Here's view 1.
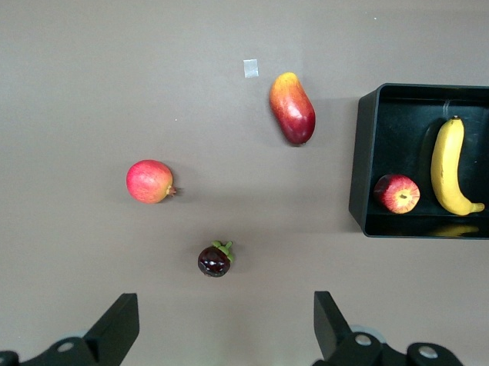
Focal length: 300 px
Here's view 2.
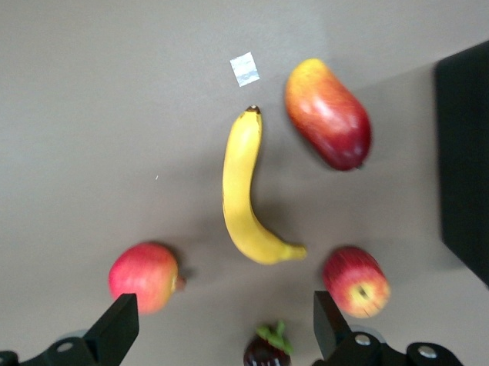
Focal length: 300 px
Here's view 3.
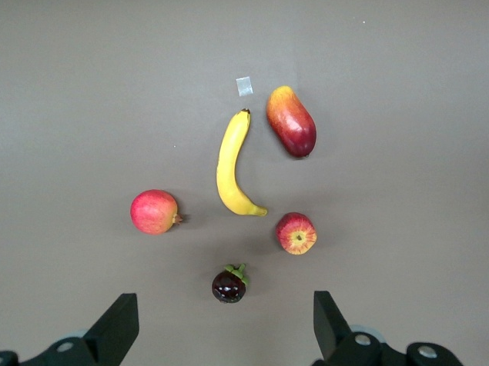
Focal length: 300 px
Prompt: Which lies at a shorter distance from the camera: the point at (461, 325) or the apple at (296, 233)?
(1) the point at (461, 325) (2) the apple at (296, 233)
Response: 2

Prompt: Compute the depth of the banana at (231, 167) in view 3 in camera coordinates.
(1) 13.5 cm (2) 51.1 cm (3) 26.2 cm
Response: 2

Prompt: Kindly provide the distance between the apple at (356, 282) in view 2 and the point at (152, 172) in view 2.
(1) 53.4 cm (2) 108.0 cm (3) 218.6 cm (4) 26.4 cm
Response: 4

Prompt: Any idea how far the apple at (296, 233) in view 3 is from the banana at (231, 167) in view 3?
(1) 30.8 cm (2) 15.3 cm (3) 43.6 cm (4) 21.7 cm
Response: 2

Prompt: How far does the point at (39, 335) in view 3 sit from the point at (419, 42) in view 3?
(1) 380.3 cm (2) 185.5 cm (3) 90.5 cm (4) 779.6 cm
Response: 3

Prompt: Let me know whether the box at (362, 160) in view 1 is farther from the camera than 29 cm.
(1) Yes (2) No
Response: 1

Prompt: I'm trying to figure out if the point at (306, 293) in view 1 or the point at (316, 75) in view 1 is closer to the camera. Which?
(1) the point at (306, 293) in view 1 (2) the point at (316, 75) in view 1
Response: 2

